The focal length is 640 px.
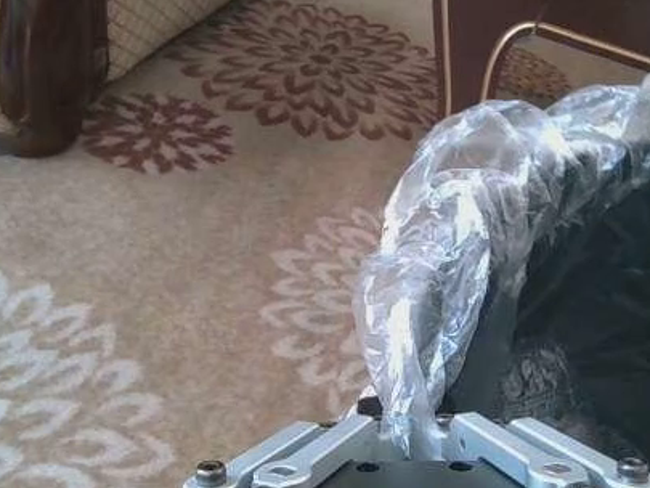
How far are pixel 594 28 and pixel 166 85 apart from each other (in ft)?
2.199

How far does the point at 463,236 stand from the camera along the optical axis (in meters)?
0.182

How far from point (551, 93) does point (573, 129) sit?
1244mm

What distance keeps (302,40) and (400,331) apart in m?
1.207

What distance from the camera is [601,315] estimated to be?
0.794ft

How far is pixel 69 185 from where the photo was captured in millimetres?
820

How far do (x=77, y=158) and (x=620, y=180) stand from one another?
787 millimetres

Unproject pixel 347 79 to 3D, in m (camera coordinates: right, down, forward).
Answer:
(0.044, -0.311, 1.210)

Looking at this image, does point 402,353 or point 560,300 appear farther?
point 560,300

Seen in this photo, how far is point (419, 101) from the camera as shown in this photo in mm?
1193

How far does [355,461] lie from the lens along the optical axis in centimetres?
15.6

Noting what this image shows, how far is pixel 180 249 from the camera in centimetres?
76.7

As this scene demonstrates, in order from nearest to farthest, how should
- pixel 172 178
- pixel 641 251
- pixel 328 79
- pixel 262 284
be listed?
pixel 641 251 → pixel 262 284 → pixel 172 178 → pixel 328 79

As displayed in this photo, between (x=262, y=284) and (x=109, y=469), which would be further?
(x=262, y=284)

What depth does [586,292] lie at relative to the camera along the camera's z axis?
0.774 ft

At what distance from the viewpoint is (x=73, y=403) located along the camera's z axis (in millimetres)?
585

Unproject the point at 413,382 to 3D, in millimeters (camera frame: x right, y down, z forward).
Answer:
(24, 37, 169)

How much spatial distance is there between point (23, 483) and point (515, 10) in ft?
2.139

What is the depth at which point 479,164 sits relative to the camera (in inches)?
8.01

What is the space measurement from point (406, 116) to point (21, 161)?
62.8 centimetres

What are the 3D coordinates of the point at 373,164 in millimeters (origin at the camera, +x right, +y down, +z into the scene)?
(77, -124, 997)

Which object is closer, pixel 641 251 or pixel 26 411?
pixel 641 251

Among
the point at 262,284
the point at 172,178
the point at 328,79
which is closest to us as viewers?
the point at 262,284
